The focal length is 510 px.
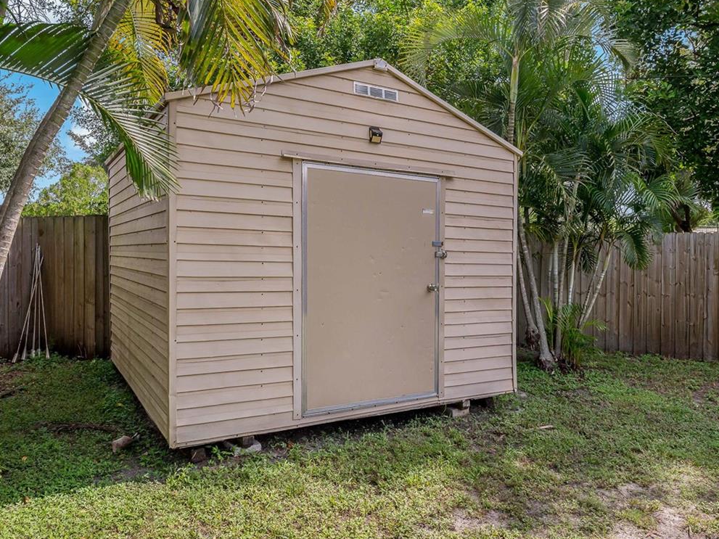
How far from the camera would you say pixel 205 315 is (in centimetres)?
318

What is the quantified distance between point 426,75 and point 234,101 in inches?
238

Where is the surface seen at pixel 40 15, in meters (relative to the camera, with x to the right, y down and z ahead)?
(-2.16, -1.71, 3.47)

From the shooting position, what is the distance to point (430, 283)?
4.06 meters

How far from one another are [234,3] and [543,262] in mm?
5976

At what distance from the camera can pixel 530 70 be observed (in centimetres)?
548

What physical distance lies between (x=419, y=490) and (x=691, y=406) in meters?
3.12

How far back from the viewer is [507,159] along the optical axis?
4543mm

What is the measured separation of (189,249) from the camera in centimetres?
313

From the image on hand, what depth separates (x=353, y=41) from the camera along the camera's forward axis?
942 cm

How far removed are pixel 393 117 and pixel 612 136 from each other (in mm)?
2880

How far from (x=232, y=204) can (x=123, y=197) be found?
175 centimetres

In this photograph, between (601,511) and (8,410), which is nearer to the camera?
(601,511)

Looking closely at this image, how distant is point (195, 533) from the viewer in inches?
93.6

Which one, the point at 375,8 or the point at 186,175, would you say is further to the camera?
the point at 375,8

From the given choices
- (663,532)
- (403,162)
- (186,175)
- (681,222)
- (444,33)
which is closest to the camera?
(663,532)

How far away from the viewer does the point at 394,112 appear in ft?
12.8

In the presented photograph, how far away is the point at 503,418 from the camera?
4214 millimetres

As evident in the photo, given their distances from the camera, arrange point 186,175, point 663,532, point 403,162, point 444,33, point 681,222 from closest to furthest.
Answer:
point 663,532
point 186,175
point 403,162
point 444,33
point 681,222

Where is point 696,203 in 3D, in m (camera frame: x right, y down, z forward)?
(5.57, -1.08, 8.64)

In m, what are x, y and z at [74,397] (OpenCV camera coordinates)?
(-2.52, 1.13, 4.44)

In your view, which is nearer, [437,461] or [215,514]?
[215,514]

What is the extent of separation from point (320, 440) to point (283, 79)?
2499mm
